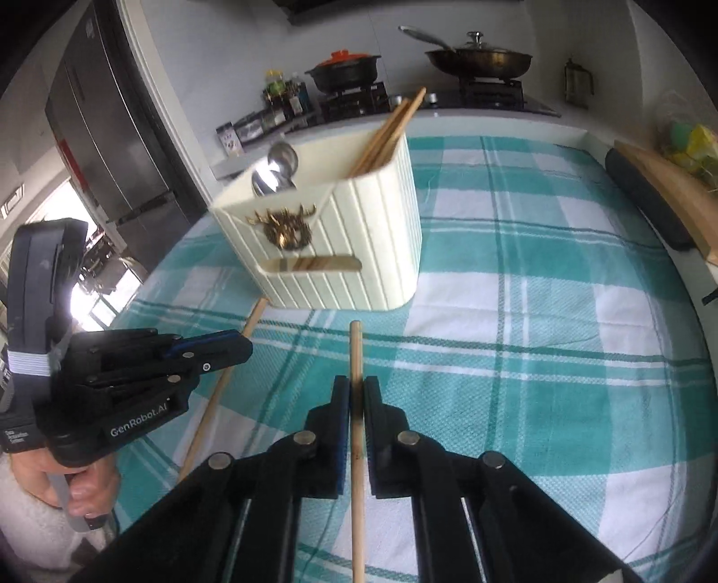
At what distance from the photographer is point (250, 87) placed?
29.84 inches

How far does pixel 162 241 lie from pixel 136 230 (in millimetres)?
235

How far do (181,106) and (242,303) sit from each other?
754 millimetres

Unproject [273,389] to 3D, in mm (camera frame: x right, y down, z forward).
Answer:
(-68, 67, 219)

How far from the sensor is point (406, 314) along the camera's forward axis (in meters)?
0.234

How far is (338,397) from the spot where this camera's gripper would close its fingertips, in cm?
2.7

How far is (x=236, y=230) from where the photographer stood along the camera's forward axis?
0.202 metres

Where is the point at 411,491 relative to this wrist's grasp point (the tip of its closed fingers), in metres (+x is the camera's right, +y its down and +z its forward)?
(0.015, 0.016, -0.063)

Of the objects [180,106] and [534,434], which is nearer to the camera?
[534,434]

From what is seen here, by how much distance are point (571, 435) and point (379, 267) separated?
7.43 inches

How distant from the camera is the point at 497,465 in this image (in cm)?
6.4

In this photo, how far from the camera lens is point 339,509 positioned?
146 millimetres

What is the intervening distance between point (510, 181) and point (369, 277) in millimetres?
301

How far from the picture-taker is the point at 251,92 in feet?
2.536

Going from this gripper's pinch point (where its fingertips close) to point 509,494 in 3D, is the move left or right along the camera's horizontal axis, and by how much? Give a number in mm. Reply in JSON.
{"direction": "right", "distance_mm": 39}

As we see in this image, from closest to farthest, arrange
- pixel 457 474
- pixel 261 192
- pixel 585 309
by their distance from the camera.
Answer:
pixel 457 474 < pixel 585 309 < pixel 261 192

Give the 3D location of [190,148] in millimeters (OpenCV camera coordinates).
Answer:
(-495, -488, 614)

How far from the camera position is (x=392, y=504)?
0.141 metres

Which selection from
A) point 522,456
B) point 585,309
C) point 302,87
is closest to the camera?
point 522,456

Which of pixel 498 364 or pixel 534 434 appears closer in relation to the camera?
pixel 534 434

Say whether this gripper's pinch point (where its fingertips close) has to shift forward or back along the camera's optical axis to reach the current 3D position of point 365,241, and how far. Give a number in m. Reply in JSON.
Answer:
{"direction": "forward", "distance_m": 0.055}

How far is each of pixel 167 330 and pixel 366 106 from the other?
78.5 cm

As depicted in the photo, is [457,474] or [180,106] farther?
[180,106]

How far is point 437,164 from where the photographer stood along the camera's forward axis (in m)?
0.408

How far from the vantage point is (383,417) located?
0.093m

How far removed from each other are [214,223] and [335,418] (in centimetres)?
54.4

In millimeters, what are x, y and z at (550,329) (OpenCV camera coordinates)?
(160, 16, 184)
